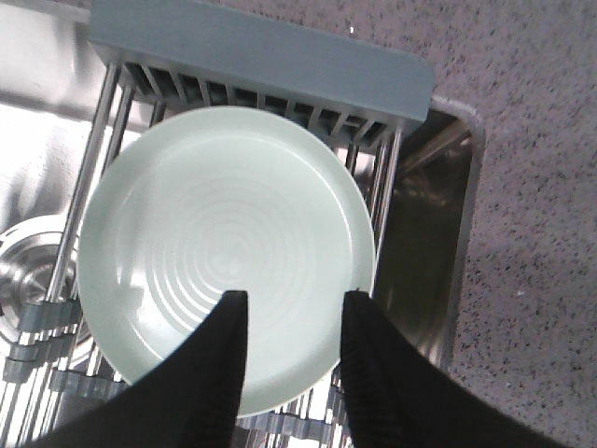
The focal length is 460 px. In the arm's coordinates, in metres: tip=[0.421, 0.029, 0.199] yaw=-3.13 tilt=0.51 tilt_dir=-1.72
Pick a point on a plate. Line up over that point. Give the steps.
Plate: pixel (227, 198)
Spot straight below the gripper: (267, 293)
Offset right in the image: about -0.026 m
Offset up in the image: about 0.060 m
Image right, in the arm's axes = (cos(yaw), sin(yaw)) = (cos(-3.13), sin(-3.13)) = (-1.000, -0.012)
Image up, in the arm's axes = (-sin(yaw), cos(yaw)) = (0.012, -1.000)
Move = offset right * image right + offset up * image up = -0.026 * (-1.000, -0.012) + 0.060 * (0.012, -1.000) = (0.027, -0.060) m
Goal = tip + move = (0.421, 0.029) + (0.027, -0.060) = (0.448, -0.031) m
Length of the move = sqrt(0.027^2 + (-0.060)^2) = 0.066 m
Lined up already (within 0.02 m)? 0.066 >= 0.02, so no
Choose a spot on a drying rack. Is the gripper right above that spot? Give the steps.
Drying rack: pixel (177, 56)
Spot straight below the gripper: (267, 293)
Offset right in the image: about -0.053 m
Offset up in the image: about 0.131 m
Image right, in the arm's axes = (cos(yaw), sin(yaw)) = (cos(-3.13), sin(-3.13)) = (-1.000, -0.012)
Image up, in the arm's axes = (-sin(yaw), cos(yaw)) = (0.012, -1.000)
Move = offset right * image right + offset up * image up = -0.053 * (-1.000, -0.012) + 0.131 * (0.012, -1.000) = (0.055, -0.130) m
Goal = tip + move = (0.421, 0.029) + (0.055, -0.130) = (0.476, -0.101) m
Length of the move = sqrt(0.055^2 + (-0.130)^2) = 0.141 m
Lined up (within 0.02 m)? 0.141 >= 0.02, so no
